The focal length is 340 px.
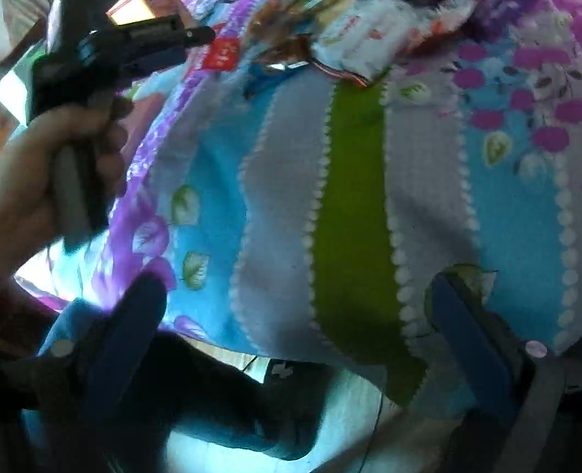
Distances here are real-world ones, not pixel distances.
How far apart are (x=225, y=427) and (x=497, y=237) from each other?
0.472m

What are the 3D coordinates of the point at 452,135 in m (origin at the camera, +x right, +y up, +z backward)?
(0.085, 0.050, -0.157)

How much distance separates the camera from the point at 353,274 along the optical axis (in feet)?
0.539

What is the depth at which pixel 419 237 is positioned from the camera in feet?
0.485

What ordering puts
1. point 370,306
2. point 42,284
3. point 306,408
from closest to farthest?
point 370,306 < point 42,284 < point 306,408

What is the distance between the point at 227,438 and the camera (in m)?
0.464

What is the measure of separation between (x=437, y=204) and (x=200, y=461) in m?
0.930

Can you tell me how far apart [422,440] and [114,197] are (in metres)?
0.631

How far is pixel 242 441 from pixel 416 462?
322 mm

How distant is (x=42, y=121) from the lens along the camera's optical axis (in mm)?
164

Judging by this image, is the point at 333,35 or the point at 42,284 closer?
the point at 333,35

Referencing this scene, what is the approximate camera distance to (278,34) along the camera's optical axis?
31.9 centimetres

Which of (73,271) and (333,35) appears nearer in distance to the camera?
(333,35)

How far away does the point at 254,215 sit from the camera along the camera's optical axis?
217 millimetres

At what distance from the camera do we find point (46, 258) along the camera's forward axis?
1.208 ft

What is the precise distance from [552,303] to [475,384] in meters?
0.064

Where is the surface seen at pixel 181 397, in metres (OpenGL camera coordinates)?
(-0.135, -0.207, -0.378)

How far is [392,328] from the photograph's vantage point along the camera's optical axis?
5.87 inches

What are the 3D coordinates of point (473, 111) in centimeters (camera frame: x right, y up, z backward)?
(9.9, 6.4, -15.5)

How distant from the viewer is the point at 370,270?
0.159m

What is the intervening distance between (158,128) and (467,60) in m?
0.320

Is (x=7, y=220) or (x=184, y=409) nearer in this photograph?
(x=7, y=220)

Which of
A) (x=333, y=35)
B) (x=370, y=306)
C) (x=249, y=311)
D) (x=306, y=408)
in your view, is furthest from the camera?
(x=306, y=408)
